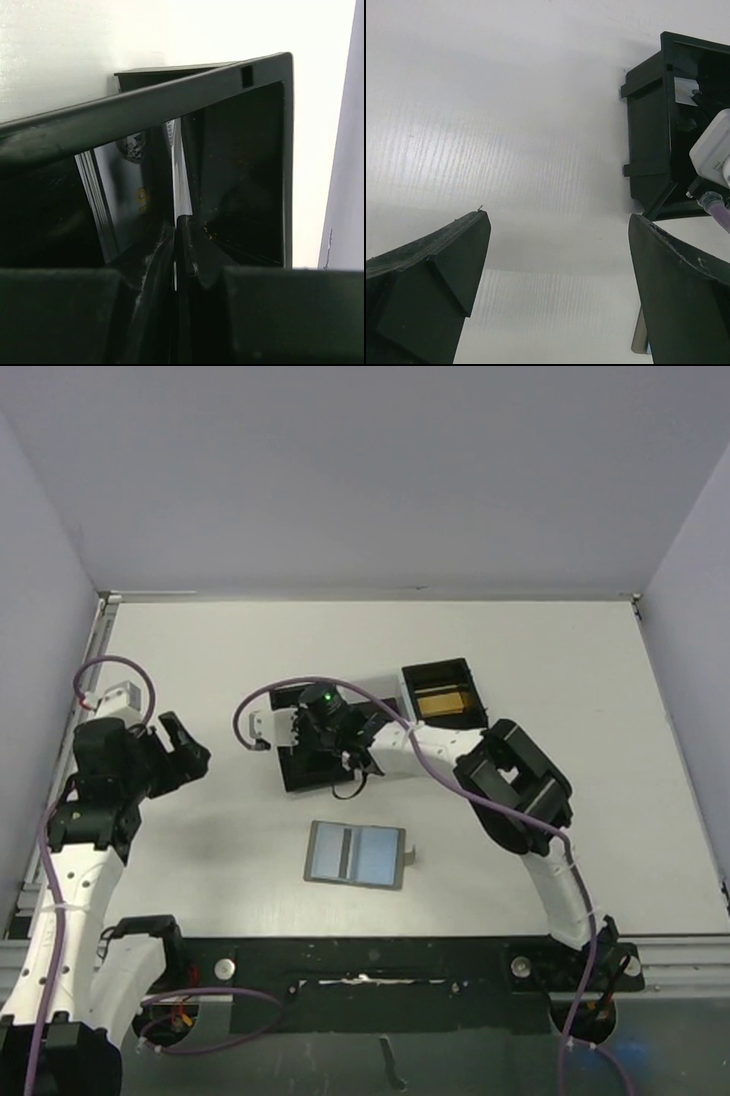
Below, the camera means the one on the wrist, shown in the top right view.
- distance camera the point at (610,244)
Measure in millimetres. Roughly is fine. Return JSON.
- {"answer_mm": 327}
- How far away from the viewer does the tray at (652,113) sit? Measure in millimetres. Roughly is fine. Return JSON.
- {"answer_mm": 288}
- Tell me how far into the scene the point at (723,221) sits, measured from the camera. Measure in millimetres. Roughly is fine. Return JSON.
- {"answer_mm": 169}
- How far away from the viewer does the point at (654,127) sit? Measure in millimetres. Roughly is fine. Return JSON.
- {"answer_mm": 287}
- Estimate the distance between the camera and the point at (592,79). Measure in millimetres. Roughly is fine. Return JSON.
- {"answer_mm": 332}
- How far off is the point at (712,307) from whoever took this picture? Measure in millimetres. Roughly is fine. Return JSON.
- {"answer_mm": 58}
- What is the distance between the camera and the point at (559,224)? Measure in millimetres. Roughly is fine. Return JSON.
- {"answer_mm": 312}
